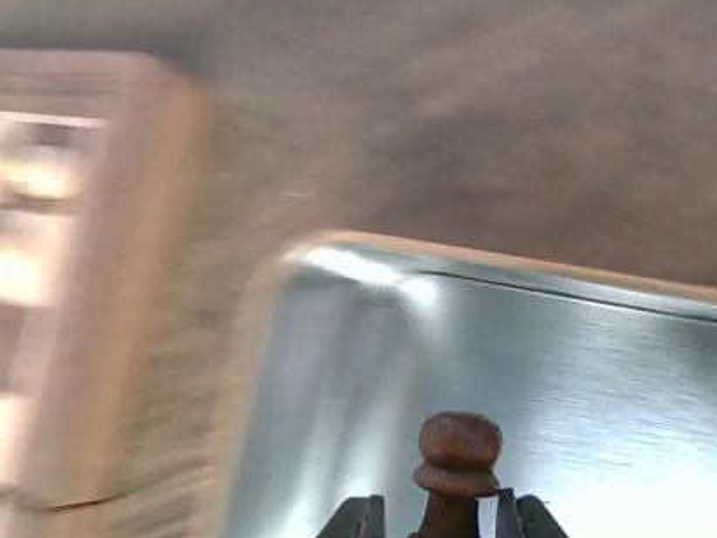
Please tell me the depth of pixel (x=88, y=28) as seen from the camera. In millimeters, please. Roughly is fine. 273mm.
Determine the distance from pixel (x=2, y=353) to pixel (x=163, y=32). In millimeters, please. Roughly is fine. 123mm.
Work out how far pixel (x=457, y=30) is from pixel (x=88, y=28). In millimeters, please. Roughly is fine. 151mm.
Is it the case that pixel (x=154, y=353) lies farther from the camera than pixel (x=527, y=427)? True or false? True.
Next, the distance between pixel (x=355, y=91) and pixel (x=527, y=427). In millimeters, please. Roughly is fine. 115mm.
Find out if pixel (x=355, y=91) is farther than 100mm from the camera
True or false? True.
Pixel (x=457, y=30) and pixel (x=163, y=32): which is further from the camera? Pixel (x=163, y=32).
At what distance from the camera does pixel (x=2, y=353) appear, in millimeters? Roughly is fine. 225mm.
